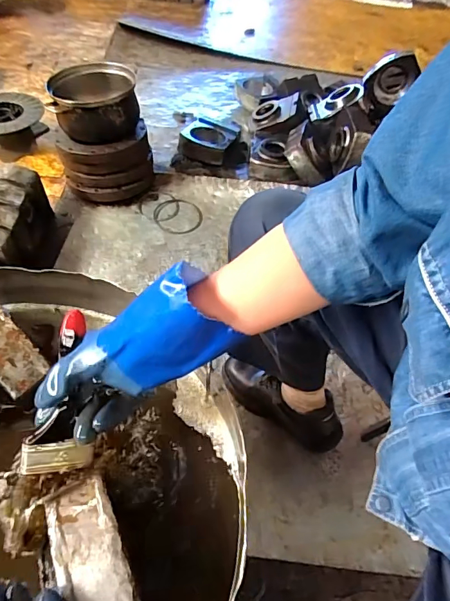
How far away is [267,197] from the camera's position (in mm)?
543

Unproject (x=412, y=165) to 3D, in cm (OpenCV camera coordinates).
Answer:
(13.0, -9.4, 29.5)

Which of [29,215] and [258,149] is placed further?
[258,149]

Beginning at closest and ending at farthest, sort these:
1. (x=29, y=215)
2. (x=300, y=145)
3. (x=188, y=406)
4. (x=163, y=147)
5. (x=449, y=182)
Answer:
(x=449, y=182) → (x=188, y=406) → (x=29, y=215) → (x=300, y=145) → (x=163, y=147)

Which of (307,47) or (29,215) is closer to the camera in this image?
(29,215)

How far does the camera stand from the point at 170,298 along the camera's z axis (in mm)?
375

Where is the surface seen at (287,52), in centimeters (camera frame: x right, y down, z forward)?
(29.1, -116.4, 200.6)

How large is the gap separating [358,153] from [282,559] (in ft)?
3.741

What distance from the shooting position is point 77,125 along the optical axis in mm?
1115

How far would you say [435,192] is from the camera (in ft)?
0.922

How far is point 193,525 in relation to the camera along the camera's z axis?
0.503 m

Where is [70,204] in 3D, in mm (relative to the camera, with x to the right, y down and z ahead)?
(-445, -276, 1229)

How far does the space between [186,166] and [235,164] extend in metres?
0.164

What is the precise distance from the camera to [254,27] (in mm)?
2195

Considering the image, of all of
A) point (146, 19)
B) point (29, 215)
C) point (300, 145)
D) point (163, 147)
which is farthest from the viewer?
point (146, 19)

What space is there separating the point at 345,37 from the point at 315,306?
221.3cm

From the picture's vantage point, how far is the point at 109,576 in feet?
1.269

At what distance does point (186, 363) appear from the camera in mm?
418

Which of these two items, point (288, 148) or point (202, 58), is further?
point (202, 58)

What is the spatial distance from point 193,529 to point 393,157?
0.448 metres

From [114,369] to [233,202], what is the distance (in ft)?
3.189

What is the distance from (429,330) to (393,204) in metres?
0.096

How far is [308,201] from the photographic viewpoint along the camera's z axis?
0.397 m
